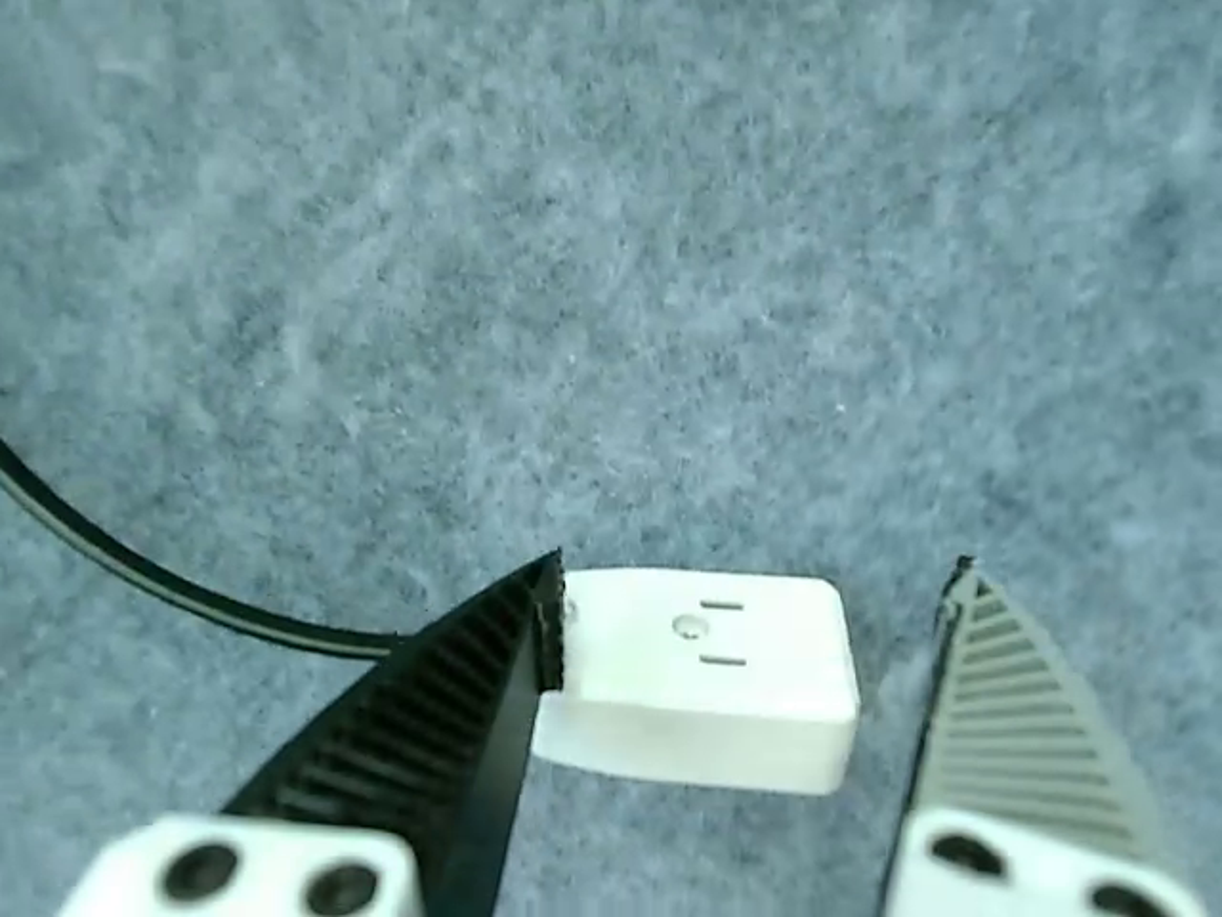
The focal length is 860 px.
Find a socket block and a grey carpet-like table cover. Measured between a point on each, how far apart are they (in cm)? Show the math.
Socket block: pixel (695, 679), depth ≈ 12.7 cm
Grey carpet-like table cover: pixel (573, 230), depth ≈ 13.0 cm
Gap in the image plane ≈ 6.9 cm
Depth gap = 13.0 − 12.7 = 0.3 cm
Straight-line distance = √(gap in the image plane² + depth gap²) = √(6.9² + 0.3²) = 6.9 cm
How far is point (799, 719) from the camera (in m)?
0.122
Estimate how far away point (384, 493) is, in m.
0.147
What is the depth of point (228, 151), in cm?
12.9
